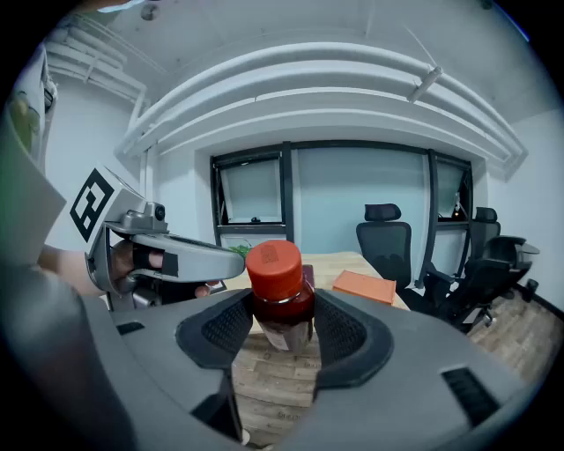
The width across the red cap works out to 3.6 cm.
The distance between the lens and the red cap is 8.5 cm.
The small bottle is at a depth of 8.6 cm.
